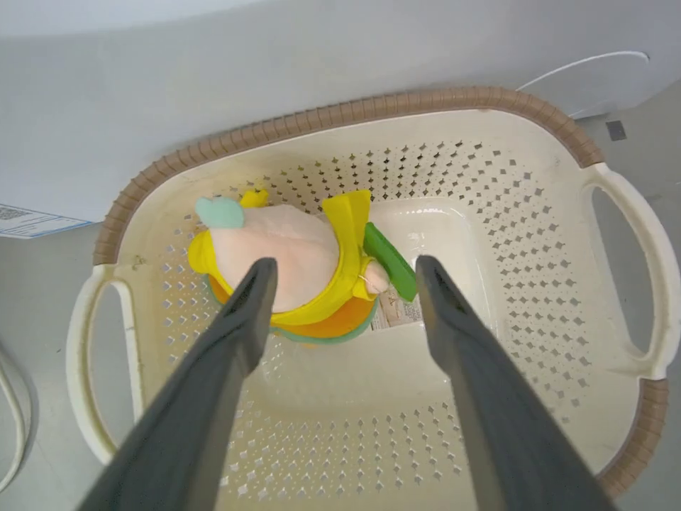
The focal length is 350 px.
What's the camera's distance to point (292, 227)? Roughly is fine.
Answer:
19 cm
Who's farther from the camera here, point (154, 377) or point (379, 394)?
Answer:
point (379, 394)
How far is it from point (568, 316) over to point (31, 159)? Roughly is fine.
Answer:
36 cm
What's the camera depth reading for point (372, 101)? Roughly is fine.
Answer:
20 cm
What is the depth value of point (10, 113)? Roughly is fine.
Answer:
17 cm
